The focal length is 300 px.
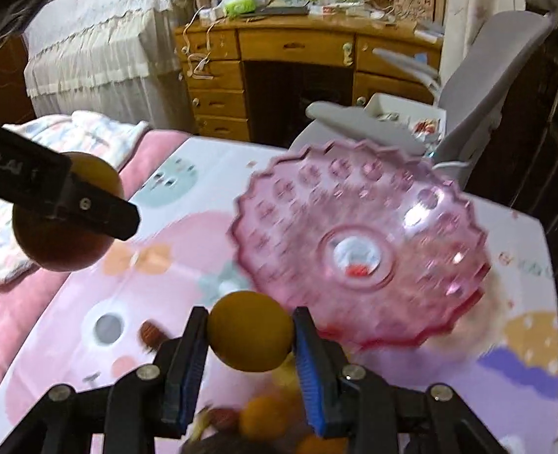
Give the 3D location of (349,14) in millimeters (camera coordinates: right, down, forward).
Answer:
(351, -977, 1110)

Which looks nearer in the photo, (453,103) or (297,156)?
(297,156)

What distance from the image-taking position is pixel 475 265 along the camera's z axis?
0.836 feet

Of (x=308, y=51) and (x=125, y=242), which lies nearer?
(x=125, y=242)

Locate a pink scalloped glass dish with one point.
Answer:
(362,252)

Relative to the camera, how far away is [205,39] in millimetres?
1124

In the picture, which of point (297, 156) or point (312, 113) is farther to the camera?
point (312, 113)

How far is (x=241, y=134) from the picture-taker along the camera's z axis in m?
1.474

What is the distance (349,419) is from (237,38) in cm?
134.3

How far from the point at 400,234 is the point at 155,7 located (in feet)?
4.942

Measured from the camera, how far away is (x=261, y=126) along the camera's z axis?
59.45 inches

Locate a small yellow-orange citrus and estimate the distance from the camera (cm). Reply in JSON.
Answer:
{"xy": [251, 331], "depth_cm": 10.6}

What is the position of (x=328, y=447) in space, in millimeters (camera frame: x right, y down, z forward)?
(43, 170, 187)

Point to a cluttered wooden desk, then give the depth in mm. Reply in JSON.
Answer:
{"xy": [298, 46], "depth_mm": 1042}

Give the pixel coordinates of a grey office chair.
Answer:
[489,60]

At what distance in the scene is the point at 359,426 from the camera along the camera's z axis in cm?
5.5

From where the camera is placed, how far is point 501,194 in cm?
79.4

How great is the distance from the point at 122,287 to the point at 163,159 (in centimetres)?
48.5

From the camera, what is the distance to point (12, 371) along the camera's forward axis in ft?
0.789

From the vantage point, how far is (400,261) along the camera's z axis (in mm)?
335

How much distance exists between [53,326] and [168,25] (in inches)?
58.28
